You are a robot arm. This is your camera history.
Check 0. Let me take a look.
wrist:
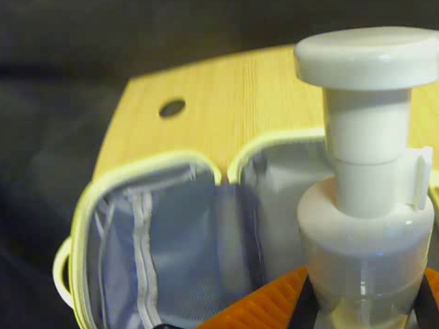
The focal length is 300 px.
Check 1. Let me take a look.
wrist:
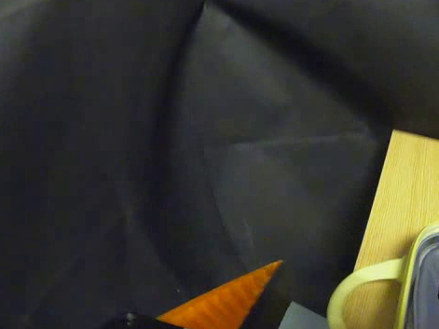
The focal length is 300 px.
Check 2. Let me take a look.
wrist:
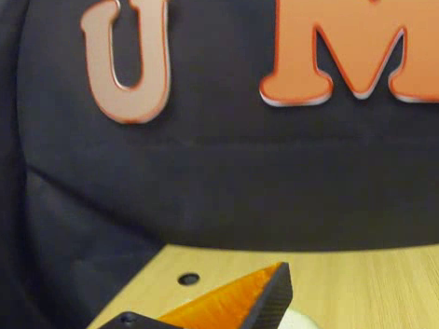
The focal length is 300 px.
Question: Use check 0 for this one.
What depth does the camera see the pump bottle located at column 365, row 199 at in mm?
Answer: 83 millimetres

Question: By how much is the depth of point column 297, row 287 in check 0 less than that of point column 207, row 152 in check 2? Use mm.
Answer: 500 millimetres

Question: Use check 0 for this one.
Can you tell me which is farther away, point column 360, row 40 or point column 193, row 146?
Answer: point column 193, row 146

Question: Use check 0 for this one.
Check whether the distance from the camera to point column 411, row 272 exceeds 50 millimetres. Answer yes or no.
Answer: yes

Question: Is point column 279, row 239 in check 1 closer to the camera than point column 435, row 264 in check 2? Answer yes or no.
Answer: no

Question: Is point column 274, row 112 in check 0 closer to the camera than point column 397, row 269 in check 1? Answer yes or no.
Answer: no

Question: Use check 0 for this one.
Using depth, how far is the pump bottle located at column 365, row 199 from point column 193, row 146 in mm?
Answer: 411 millimetres

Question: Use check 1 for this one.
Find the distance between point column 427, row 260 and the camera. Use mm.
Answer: 256 millimetres

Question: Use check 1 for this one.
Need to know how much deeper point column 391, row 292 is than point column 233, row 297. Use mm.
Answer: 154 millimetres

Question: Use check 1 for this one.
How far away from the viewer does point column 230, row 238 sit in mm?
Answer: 842 millimetres

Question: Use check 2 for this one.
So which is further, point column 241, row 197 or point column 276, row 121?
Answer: point column 241, row 197

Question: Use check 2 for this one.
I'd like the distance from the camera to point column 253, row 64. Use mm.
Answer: 513 millimetres

